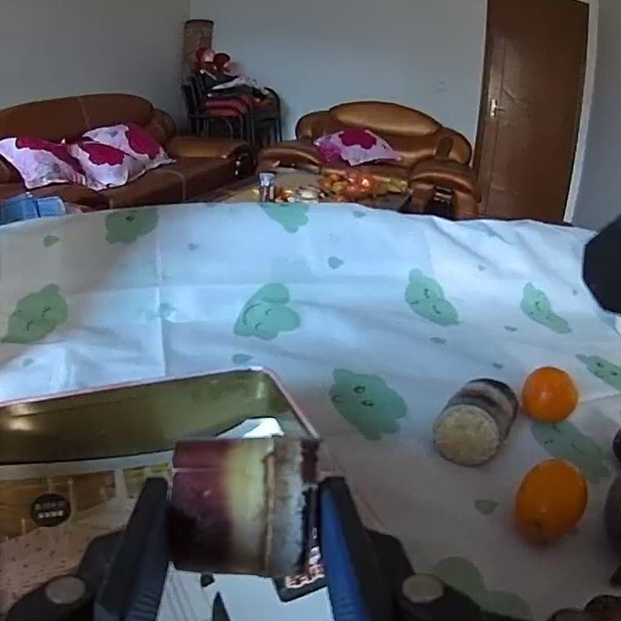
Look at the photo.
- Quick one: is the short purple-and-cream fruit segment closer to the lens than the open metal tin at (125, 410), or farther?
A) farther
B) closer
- B
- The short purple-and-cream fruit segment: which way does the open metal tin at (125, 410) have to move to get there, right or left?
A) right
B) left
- A
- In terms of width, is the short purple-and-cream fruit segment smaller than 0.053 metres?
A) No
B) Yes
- B
